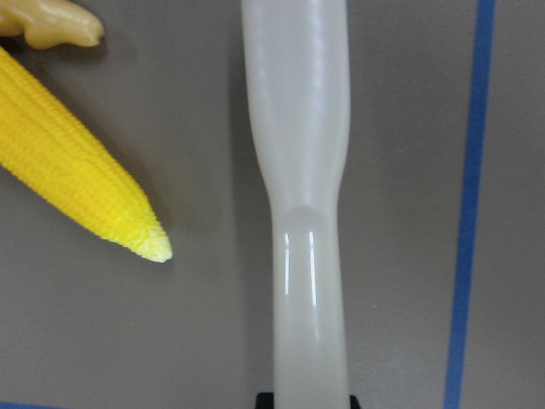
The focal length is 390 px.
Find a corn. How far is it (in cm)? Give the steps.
Pixel: (48, 148)
Endpoints: (42, 197), (97, 140)
Size in the image = √((97 - 42)² + (197 - 140)²) = 79 px
Real size ≈ 4.5 cm
Depth = focal length × real size / size in the image = 390 × 4.5 / 79 = 22.2 cm
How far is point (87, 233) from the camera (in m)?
0.271
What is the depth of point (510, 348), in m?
0.252
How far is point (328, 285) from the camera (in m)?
0.134
